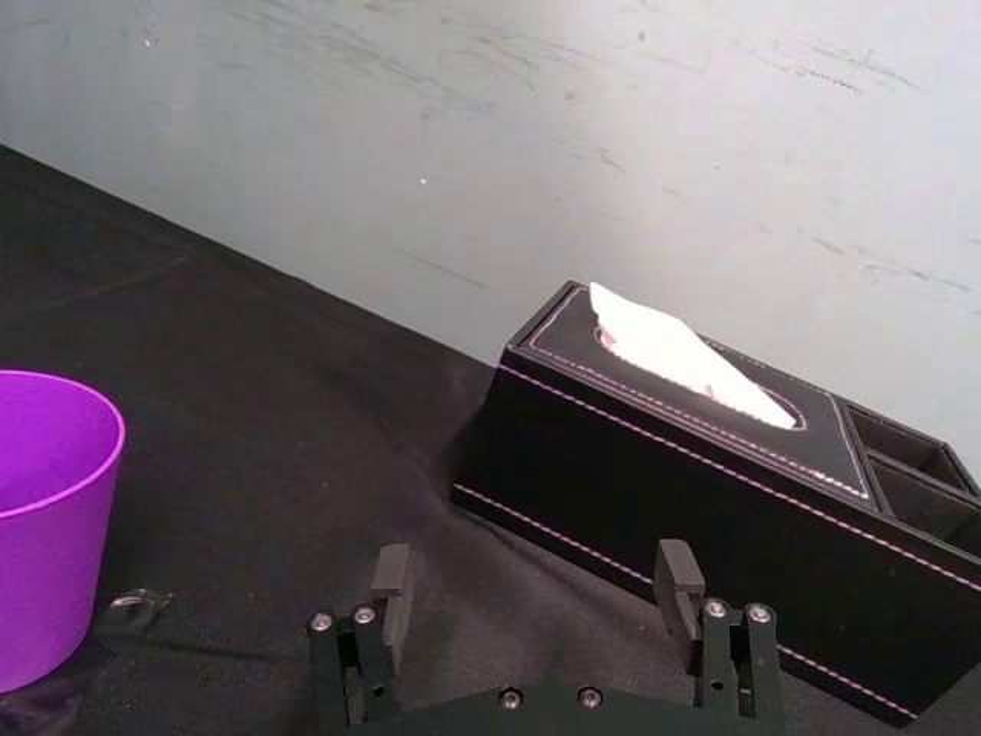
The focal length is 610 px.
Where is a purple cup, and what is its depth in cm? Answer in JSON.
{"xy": [46, 523], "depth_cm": 15.0}
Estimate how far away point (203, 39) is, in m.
0.710
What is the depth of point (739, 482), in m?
0.255
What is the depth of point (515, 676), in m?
0.238
